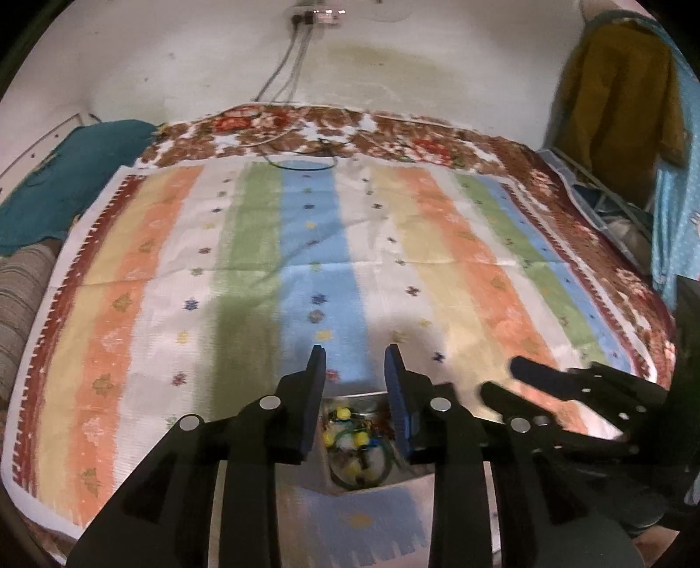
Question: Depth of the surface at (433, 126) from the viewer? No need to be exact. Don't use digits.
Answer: Thirty-five inches.

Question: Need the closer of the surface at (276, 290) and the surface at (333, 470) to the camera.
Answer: The surface at (333, 470).

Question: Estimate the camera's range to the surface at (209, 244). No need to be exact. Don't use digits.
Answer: Sixteen inches.

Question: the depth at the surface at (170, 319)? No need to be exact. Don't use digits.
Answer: Twelve inches.

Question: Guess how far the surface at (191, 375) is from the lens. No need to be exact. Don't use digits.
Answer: Ten inches.

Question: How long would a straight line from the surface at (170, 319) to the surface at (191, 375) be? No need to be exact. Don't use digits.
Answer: Four inches.

